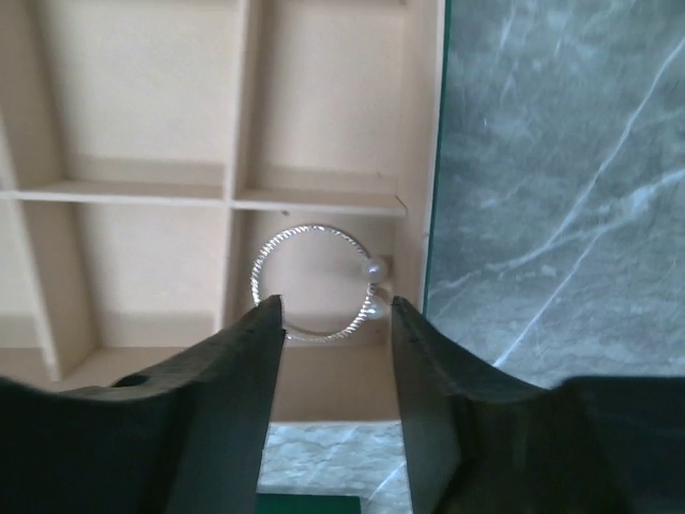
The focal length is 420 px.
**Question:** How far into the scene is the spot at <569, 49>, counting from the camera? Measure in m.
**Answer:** I'd estimate 0.186 meters.

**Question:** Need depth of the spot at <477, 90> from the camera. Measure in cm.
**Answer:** It's about 18.9 centimeters away.

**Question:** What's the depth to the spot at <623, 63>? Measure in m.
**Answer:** It's about 0.189 meters away.

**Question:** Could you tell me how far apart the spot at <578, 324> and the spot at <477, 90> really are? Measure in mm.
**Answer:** Approximately 136 millimeters.

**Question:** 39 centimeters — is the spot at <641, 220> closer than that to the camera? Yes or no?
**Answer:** Yes

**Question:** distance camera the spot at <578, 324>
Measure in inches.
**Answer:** About 9.0 inches from the camera.

